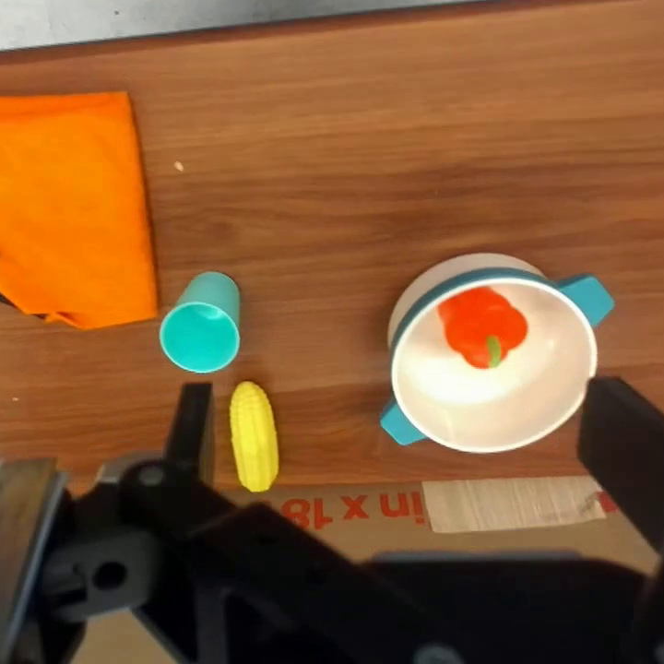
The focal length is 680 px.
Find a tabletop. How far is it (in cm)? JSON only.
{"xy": [335, 138], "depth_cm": 43.7}
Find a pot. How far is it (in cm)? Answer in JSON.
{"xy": [519, 411], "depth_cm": 48.7}
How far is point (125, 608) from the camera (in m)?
0.115
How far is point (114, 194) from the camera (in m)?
0.444
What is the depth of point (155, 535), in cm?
10.6
